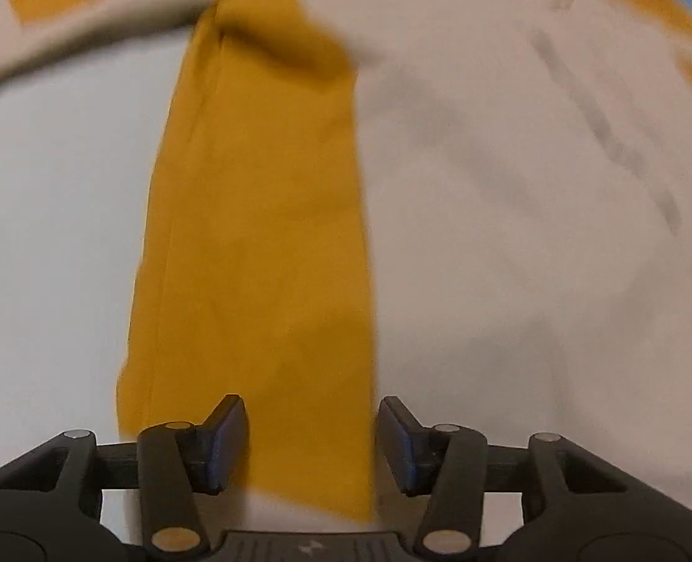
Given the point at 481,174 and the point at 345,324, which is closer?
the point at 345,324

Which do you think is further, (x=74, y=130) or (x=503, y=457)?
(x=74, y=130)

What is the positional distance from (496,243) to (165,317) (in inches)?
6.36

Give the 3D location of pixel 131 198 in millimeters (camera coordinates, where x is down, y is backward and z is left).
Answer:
(-46, -227, 115)

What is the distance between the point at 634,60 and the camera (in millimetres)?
371

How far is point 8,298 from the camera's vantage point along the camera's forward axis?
0.624 feet

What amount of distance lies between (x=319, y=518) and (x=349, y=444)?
0.104ft

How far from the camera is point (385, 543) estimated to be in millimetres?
60

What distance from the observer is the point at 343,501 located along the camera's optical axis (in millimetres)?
161

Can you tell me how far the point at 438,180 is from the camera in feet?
0.783

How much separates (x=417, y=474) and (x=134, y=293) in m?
0.158

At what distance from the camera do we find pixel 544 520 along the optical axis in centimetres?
6.2

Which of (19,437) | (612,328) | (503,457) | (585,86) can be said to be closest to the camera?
(503,457)

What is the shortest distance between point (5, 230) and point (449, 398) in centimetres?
25.0

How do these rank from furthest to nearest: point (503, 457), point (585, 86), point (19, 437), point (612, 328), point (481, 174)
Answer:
1. point (585, 86)
2. point (481, 174)
3. point (612, 328)
4. point (19, 437)
5. point (503, 457)

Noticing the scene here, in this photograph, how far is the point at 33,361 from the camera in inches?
6.95

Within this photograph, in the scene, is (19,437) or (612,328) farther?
(612,328)

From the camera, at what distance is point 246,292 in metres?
0.197

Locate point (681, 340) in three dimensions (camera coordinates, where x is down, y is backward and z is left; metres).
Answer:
(0.032, -0.213, -0.195)

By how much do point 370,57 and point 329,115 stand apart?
0.066 metres

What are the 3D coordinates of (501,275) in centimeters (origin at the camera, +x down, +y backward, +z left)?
(-0.3, -21.2, -7.5)

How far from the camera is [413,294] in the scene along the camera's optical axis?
0.665 ft

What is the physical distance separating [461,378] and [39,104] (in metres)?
0.327
